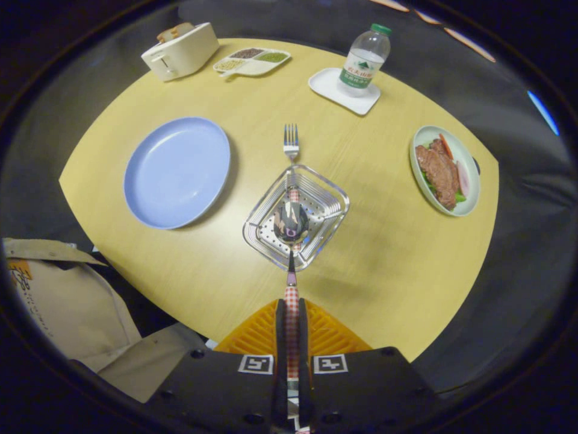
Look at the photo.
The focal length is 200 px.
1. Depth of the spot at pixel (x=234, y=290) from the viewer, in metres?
0.28 metres.
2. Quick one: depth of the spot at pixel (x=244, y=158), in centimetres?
30 centimetres.
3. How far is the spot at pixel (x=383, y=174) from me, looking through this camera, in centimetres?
30 centimetres.
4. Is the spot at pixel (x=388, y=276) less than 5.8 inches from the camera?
No.
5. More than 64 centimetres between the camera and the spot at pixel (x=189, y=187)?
No.
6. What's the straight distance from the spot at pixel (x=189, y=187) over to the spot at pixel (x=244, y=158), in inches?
4 inches.
